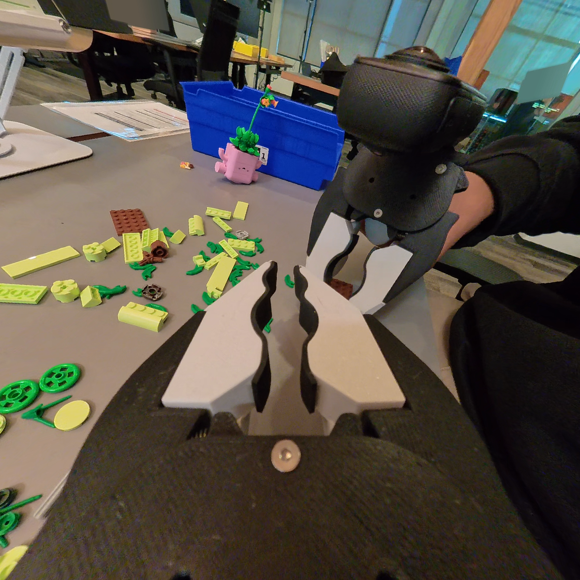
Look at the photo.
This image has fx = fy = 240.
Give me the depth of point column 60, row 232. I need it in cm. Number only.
24.4
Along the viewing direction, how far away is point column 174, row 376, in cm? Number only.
7.1
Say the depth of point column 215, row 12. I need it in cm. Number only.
153.8
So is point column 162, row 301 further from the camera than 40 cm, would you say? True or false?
false
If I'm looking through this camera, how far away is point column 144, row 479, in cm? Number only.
4.7
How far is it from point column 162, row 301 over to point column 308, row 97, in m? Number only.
2.011
